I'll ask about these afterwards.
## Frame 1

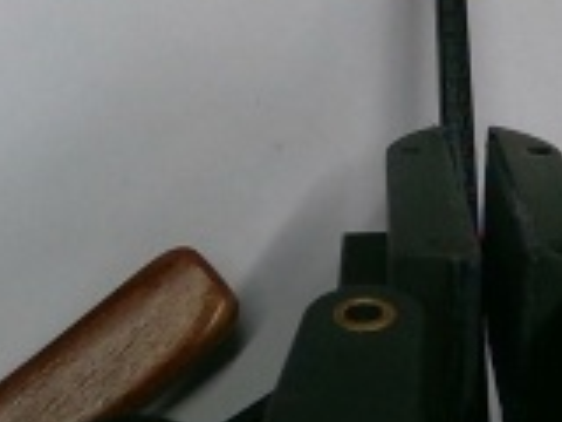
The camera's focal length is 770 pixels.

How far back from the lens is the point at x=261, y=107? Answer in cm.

14.0 cm

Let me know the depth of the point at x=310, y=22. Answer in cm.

14.8 cm

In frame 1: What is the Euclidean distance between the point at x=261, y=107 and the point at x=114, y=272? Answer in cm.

3.8 cm

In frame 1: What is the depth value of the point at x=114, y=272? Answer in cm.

12.7 cm

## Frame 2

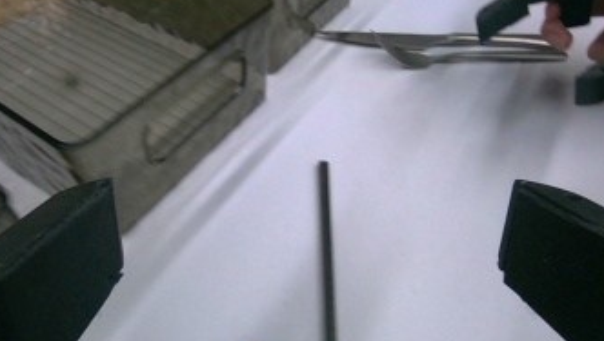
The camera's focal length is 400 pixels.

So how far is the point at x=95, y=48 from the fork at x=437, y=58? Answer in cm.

28.6 cm

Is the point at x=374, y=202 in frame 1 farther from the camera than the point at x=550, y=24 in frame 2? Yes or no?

no

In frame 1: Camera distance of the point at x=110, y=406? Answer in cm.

11.1 cm

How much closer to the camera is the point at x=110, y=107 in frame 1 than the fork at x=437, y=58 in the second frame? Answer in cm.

20.4 cm

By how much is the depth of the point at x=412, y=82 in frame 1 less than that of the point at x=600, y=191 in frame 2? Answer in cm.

13.0 cm

